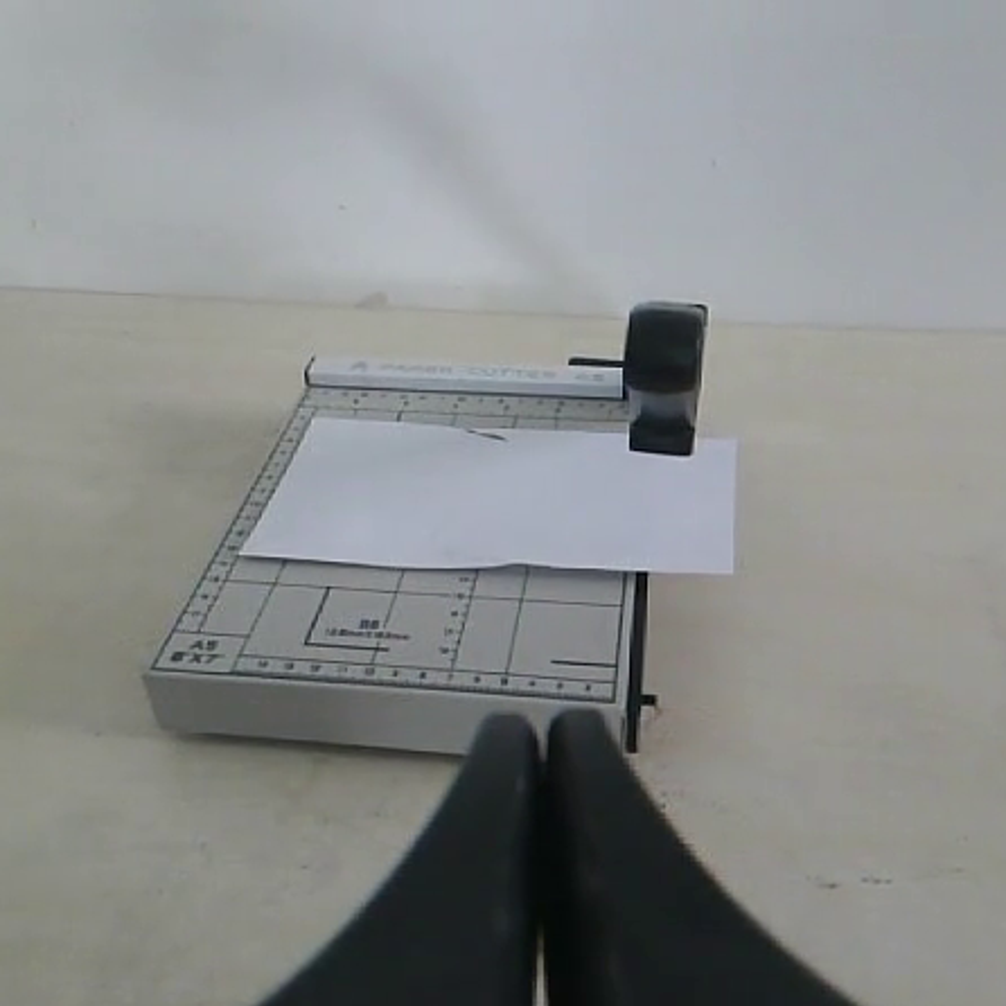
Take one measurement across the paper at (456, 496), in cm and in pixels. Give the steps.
Actual span ≈ 20.0 cm
Opposite edges: (279, 488), (734, 510)
Span in pixels = sqrt((734 - 279)^2 + (510 - 488)^2) = 456 px
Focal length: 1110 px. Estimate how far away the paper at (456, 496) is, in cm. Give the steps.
Depth = focal length * actual span / span in pixels = 1110 * 20.0 / 456 = 48.7 cm
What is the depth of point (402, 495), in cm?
49.0
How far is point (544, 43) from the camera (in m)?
0.60
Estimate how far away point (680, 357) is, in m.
0.35
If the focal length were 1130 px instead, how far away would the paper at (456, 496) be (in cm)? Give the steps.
Depth = focal length * actual span / span in pixels = 1130 * 20.0 / 456 = 49.6 cm
